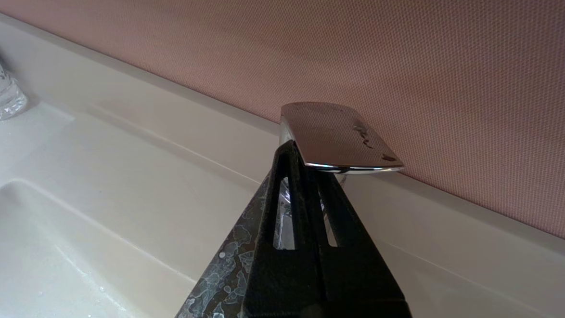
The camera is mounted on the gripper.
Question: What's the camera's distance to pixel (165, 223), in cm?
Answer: 28.5 centimeters.

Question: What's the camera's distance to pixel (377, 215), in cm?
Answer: 25.1 centimeters.

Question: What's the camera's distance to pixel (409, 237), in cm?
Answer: 25.0 centimeters.

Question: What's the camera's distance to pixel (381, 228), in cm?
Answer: 25.9 centimeters.

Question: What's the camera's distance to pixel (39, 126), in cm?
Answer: 43.6 centimeters.

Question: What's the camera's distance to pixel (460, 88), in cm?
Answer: 16.8 centimeters.

